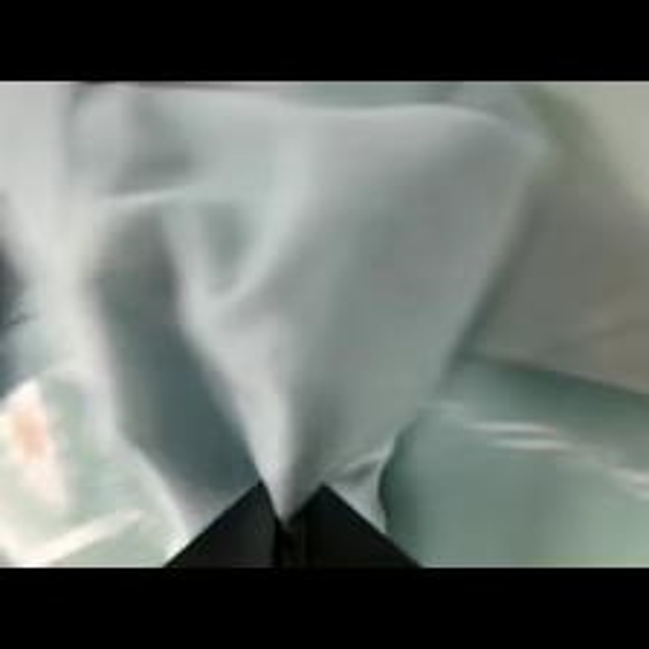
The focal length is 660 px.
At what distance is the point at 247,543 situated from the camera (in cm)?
14.2

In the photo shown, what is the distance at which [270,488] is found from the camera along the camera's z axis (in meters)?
0.18

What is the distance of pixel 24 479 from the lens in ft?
1.48

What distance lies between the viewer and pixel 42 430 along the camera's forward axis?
0.41 metres

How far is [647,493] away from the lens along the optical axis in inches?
5.72

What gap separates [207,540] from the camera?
0.14 m

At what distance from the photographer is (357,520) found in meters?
0.16
